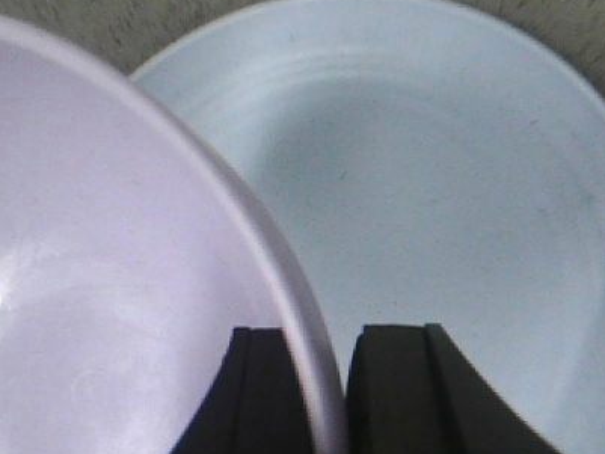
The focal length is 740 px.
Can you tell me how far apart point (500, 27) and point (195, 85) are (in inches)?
4.57

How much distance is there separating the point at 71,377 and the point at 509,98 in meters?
0.174

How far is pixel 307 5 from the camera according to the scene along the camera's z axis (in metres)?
0.281

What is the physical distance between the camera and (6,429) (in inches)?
6.51

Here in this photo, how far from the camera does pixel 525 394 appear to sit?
9.65 inches

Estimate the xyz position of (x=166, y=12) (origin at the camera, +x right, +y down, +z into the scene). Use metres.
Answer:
(-0.061, -0.096, 0.333)

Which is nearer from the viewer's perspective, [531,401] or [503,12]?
[531,401]

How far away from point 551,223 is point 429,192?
0.142 feet

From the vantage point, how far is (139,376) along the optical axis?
0.159 meters

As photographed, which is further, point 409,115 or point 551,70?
point 409,115

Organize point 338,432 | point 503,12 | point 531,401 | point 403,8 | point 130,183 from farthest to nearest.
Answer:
1. point 503,12
2. point 403,8
3. point 531,401
4. point 130,183
5. point 338,432

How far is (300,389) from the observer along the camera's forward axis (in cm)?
9.6

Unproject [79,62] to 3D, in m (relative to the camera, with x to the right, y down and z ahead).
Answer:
(-0.034, -0.025, 0.116)

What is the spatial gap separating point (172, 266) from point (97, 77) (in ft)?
0.160

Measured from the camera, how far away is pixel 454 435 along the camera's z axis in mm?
87

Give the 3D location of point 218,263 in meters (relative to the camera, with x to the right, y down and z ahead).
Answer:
(-0.017, 0.007, 0.148)

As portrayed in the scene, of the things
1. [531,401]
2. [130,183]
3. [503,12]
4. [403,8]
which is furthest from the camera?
[503,12]

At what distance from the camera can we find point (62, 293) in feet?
0.530

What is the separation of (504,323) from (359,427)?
0.554ft

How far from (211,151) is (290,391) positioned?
38 mm

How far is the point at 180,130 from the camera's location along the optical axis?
0.370 ft

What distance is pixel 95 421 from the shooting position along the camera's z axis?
160 millimetres
